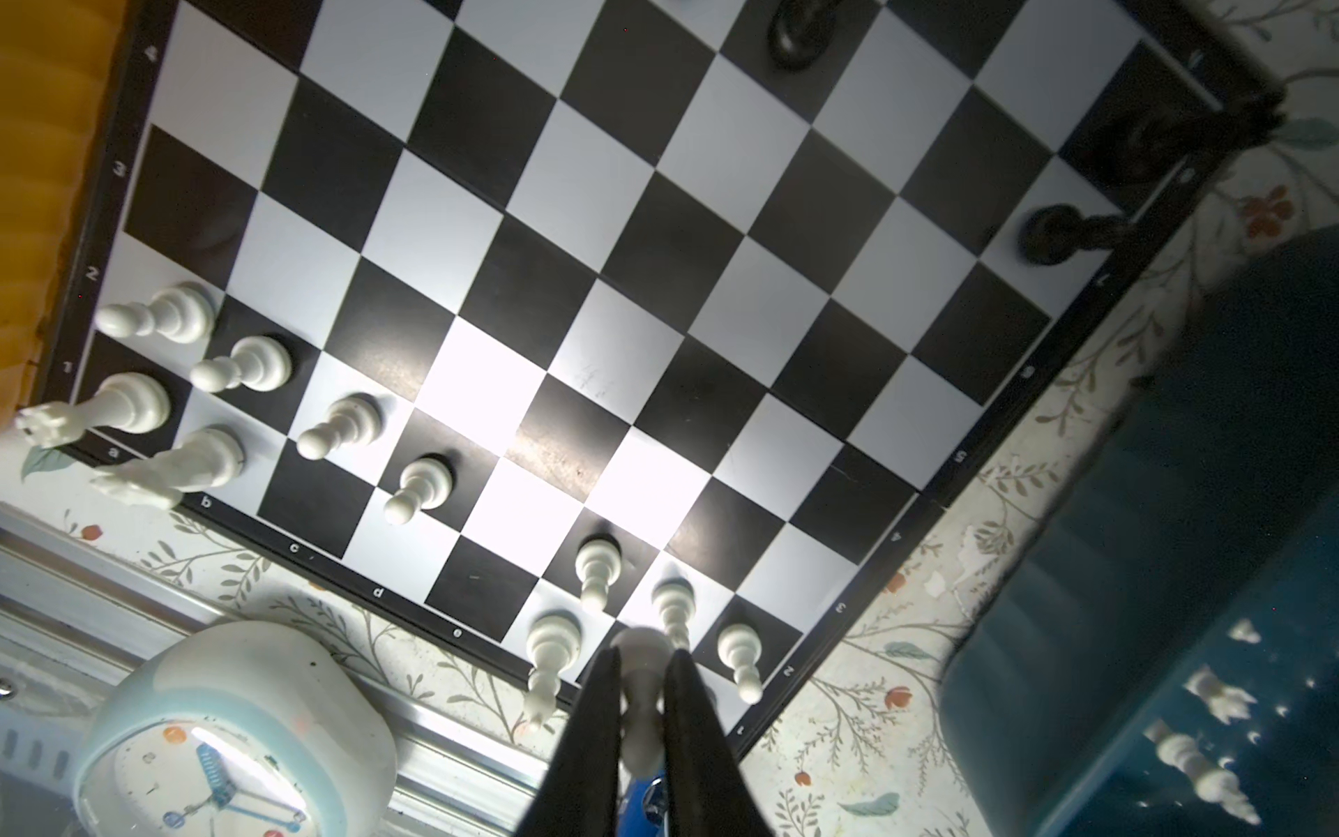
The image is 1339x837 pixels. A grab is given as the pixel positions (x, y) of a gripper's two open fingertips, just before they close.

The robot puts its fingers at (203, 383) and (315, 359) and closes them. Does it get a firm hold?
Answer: Yes

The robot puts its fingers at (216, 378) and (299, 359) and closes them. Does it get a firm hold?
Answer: Yes

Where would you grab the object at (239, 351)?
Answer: [[205, 399], [321, 352]]

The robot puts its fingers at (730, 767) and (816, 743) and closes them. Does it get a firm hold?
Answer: No

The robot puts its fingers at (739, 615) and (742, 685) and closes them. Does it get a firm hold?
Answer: Yes

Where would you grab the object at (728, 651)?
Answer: [[739, 588], [743, 709]]

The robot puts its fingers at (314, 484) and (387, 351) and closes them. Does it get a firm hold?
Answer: Yes

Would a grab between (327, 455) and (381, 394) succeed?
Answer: Yes

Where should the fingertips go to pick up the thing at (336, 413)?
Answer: [[319, 469], [382, 369]]

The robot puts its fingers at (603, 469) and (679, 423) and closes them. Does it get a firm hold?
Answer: No

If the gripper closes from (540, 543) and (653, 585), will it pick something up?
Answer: Yes

